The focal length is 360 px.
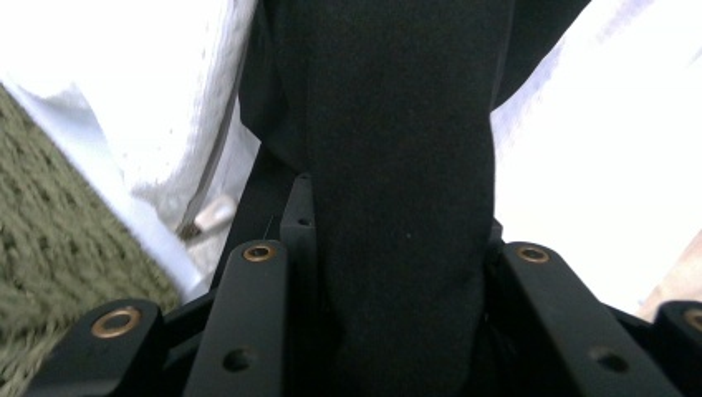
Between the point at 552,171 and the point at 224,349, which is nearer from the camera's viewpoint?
the point at 224,349

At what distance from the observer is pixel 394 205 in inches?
2.57

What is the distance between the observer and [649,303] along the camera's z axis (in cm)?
16.5

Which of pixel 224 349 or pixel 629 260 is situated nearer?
pixel 224 349

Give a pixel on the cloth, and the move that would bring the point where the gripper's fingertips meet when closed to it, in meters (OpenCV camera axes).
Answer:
(398, 205), offset (-0.001, -0.001, -0.047)

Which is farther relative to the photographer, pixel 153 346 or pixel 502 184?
pixel 502 184

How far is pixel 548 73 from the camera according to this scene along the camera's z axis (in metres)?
0.188

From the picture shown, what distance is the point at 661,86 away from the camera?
18.9 centimetres

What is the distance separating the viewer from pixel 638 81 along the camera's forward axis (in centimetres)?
18.9

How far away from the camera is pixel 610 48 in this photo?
0.192 m

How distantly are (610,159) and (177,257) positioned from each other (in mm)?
220

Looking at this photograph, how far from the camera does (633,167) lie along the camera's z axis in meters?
0.181

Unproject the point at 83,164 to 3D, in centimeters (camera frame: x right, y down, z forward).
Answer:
(-13.1, -1.7, 17.5)

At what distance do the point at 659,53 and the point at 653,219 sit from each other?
0.300 ft

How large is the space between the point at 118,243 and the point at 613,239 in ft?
0.741

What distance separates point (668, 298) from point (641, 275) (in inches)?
0.55

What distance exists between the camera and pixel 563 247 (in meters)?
0.173

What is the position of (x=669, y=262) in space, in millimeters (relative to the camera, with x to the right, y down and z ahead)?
(152, 30, 170)
